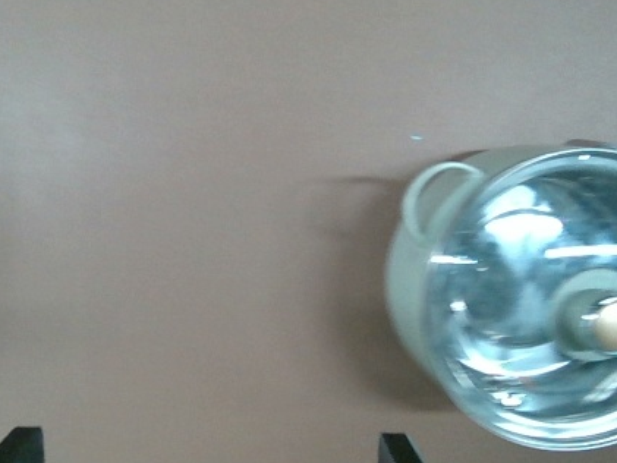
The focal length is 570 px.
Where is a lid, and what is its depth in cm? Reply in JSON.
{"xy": [563, 296], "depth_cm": 41.2}
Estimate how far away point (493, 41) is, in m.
0.55
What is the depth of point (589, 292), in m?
0.40
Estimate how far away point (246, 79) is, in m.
0.56
